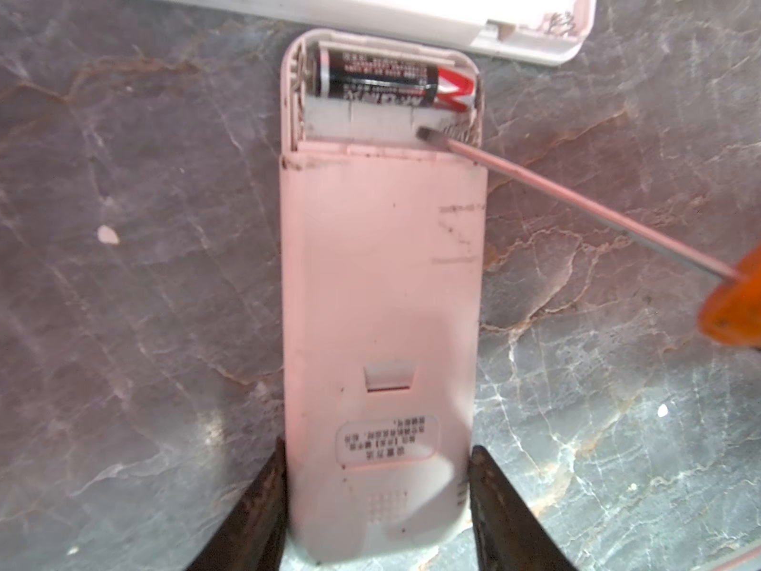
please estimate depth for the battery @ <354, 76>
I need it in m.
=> 0.078 metres
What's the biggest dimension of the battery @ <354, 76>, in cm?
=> 4.3 centimetres
